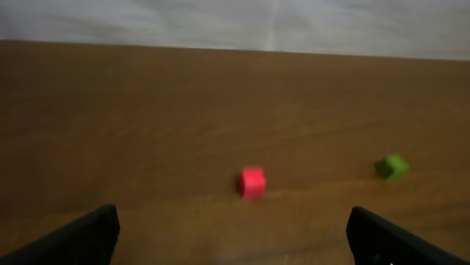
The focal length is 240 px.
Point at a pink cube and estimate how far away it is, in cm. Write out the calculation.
Position in the image: (252, 182)
Edge pixels: (252, 167), (252, 198)
Apparent span = 198 - 167 = 31 px
Real span ≈ 4.0 cm
Distance from the camera = focal length × real span / apparent span = 240 × 4.0 / 31 = 31.0 cm
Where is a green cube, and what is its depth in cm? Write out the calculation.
Position in the image: (393, 167)
Edge pixels: (381, 177), (401, 157)
Apparent span = √((401 - 381)² + (177 - 157)²) = 28 px
Real span ≈ 4.3 cm
Distance from the camera = focal length × real span / apparent span = 240 × 4.3 / 28 = 36.9 cm
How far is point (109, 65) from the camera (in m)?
0.465
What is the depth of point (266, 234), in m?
0.279
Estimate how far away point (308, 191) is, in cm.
32.9
